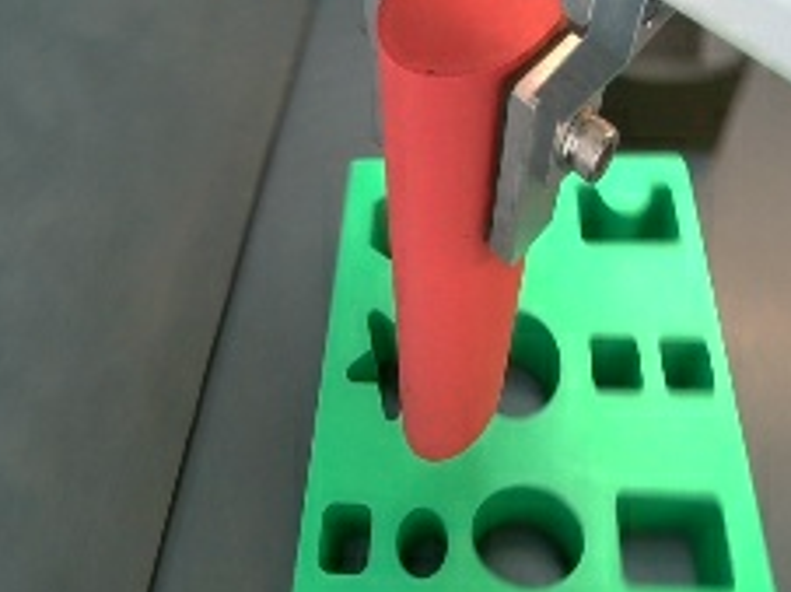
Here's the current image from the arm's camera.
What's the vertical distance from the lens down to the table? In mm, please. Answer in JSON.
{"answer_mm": 329}
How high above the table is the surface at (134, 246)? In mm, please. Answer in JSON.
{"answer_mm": 59}
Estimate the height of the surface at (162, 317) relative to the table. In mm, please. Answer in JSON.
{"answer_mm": 35}
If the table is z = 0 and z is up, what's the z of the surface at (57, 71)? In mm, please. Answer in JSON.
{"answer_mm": 119}
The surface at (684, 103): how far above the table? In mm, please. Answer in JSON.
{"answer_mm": 39}
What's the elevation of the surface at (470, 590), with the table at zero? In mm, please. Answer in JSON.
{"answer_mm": 49}
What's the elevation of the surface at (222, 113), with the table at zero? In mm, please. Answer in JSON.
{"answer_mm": 39}
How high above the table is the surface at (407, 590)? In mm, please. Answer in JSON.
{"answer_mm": 49}
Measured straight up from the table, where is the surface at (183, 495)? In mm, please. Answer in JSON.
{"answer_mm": 0}
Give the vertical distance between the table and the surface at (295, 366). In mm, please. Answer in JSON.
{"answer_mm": 0}
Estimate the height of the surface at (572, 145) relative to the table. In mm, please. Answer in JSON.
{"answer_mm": 240}
